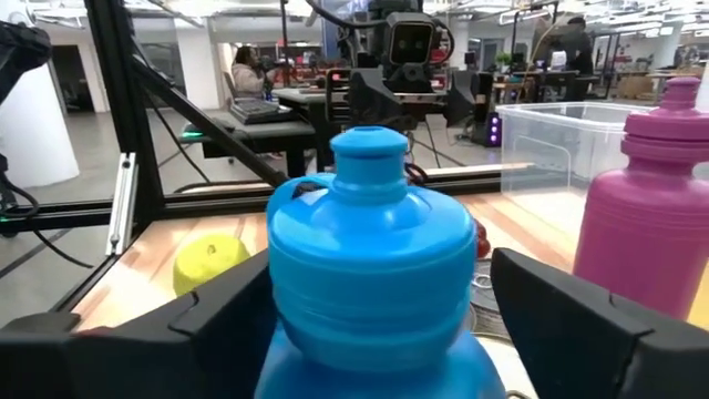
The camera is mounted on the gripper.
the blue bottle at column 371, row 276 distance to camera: 0.064 m
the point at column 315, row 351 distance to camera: 0.073 m
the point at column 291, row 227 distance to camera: 0.076 m
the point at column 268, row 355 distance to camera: 0.093 m
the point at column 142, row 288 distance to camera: 0.376 m
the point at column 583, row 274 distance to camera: 0.269 m
